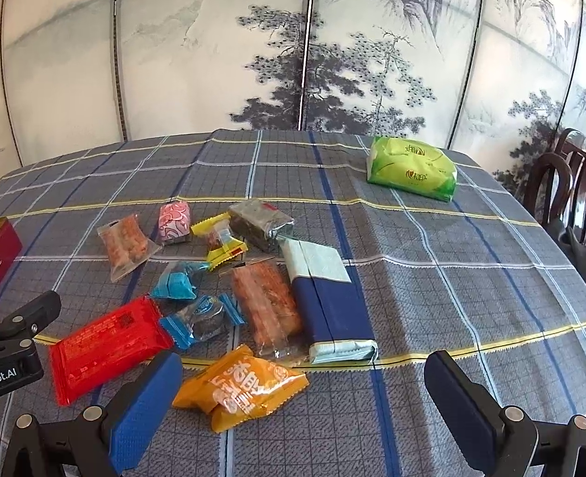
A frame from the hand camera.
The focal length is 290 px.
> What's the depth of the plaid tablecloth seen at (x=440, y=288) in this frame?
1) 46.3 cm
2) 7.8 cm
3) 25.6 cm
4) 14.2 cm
3
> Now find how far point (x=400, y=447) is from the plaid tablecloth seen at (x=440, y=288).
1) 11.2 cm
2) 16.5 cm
2
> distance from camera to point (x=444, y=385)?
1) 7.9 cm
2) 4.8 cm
1
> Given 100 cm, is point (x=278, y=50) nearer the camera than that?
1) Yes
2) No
1
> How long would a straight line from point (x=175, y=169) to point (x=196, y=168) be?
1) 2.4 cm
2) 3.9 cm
2
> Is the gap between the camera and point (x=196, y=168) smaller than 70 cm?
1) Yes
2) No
1
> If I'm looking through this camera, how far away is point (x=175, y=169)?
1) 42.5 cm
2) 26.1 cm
1
